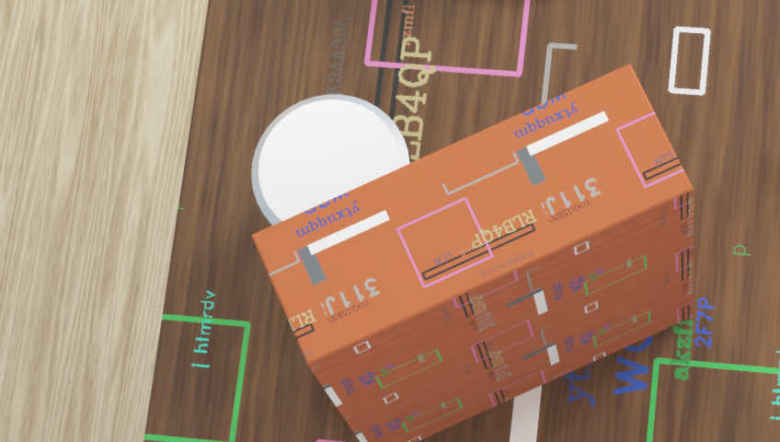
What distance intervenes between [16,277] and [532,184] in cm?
97.7

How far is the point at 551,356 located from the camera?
113.9cm

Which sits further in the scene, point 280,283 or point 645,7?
point 645,7

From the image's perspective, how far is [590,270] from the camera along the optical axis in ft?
3.38

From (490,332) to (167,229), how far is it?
870 mm

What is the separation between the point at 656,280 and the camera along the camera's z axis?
109.1 cm

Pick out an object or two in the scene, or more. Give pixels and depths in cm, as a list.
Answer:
- box (490, 262): 98.3 cm

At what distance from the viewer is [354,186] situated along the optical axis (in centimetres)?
110.9

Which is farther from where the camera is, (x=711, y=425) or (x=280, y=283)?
(x=711, y=425)

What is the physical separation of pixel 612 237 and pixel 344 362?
0.12 m

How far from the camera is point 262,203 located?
3.654 ft

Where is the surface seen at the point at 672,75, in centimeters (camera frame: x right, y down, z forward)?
(14.3, -7.3, 122.1)

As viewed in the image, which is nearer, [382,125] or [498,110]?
[382,125]

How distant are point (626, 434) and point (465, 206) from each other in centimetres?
22.8

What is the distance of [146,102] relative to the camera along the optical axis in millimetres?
1928

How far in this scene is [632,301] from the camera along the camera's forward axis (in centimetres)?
110.8

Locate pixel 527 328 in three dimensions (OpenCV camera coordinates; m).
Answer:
(0.061, 0.048, 1.073)

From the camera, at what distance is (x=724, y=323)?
118.2 centimetres
